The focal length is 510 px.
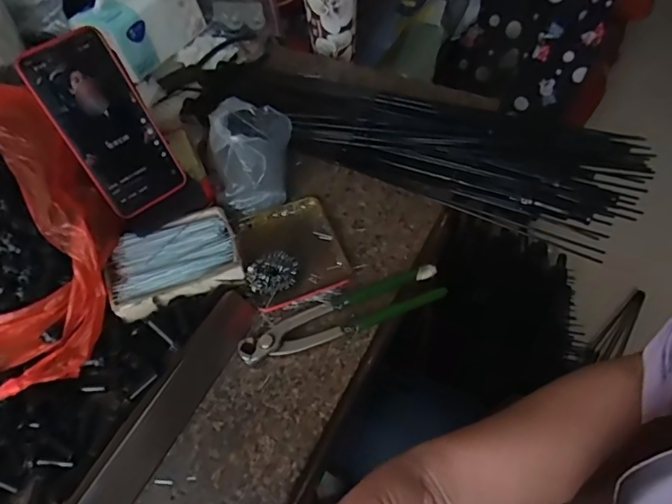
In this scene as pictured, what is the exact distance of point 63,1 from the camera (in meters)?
0.638

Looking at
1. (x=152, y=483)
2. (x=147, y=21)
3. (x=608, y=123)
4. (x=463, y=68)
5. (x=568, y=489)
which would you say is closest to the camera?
(x=568, y=489)

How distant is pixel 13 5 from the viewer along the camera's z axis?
2.049 feet

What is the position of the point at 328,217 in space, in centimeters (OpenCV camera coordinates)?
(-0.8, -3.7, 55.5)

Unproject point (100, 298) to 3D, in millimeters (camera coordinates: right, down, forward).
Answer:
(-215, 42, 467)

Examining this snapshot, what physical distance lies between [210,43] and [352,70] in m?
0.207

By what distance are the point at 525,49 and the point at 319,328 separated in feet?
3.454

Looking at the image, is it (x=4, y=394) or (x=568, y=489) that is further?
(x=4, y=394)

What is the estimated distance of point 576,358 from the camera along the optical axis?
3.661 feet

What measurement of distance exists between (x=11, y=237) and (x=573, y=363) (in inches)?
41.93

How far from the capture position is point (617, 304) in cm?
136.0

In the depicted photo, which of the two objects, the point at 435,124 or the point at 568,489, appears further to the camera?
the point at 435,124

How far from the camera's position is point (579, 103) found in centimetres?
136.6

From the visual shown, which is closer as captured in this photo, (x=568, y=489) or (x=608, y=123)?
(x=568, y=489)

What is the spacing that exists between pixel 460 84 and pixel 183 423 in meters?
1.149

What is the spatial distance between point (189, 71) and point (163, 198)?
0.916ft

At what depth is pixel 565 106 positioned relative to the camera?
4.452 ft

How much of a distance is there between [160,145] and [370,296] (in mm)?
253

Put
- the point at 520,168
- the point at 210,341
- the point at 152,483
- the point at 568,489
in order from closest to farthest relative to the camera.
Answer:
the point at 568,489 < the point at 152,483 < the point at 210,341 < the point at 520,168

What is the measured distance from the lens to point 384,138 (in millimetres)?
586

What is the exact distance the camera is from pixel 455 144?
0.568 metres

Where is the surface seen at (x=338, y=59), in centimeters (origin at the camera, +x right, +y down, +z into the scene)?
(0.4, -29.1, 77.1)

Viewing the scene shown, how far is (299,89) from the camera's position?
0.680 meters
